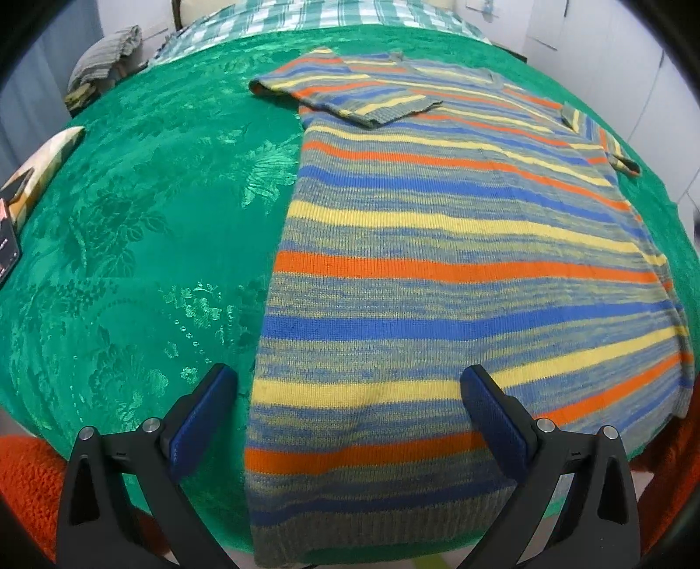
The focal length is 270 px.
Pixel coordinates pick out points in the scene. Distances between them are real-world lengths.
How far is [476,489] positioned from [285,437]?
0.241 ft

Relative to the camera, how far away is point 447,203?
0.426ft

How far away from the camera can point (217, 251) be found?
11.7 centimetres

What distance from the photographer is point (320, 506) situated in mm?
70

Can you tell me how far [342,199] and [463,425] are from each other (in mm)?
113

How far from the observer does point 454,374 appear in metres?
0.09

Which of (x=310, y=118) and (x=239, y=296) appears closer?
(x=239, y=296)

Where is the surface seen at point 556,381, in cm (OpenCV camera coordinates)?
(9.3, 4.1, 8.8)

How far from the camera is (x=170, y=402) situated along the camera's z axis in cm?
8.4

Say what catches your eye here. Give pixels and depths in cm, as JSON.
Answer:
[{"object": "striped knit sweater", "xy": [438, 263], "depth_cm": 11.3}, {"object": "green bedspread", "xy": [153, 219], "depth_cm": 12.7}]

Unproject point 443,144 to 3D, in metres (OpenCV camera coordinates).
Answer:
(0.066, -0.099, 0.159)

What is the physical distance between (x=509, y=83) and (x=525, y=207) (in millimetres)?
343

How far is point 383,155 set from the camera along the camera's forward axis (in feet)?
0.48

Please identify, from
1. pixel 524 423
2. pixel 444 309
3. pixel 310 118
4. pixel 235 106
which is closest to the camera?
pixel 524 423

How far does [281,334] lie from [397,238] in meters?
0.06

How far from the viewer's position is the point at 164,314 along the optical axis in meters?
0.10

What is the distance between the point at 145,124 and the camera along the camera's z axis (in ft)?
0.66

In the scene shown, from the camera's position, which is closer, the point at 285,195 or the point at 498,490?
the point at 498,490
